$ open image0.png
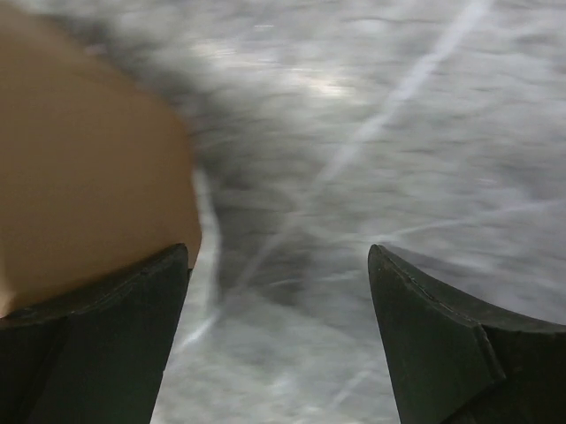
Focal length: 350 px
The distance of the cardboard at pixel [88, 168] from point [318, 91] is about 9.6 centimeters.
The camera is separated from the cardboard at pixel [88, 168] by 10.5 centimeters.
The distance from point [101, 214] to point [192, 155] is 7.2 centimeters.
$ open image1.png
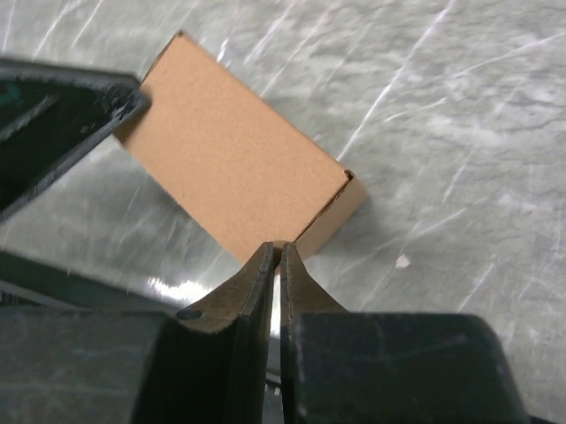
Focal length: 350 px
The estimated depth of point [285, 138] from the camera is 14.5 centimeters.
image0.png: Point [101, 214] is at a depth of 10.7 centimeters.
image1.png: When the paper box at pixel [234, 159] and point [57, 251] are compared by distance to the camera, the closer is the paper box at pixel [234, 159].
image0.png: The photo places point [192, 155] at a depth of 17.2 centimeters.
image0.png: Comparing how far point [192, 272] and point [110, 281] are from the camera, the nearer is point [110, 281].
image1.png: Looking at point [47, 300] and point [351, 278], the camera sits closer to point [351, 278].
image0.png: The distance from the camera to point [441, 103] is 13.7 centimeters.
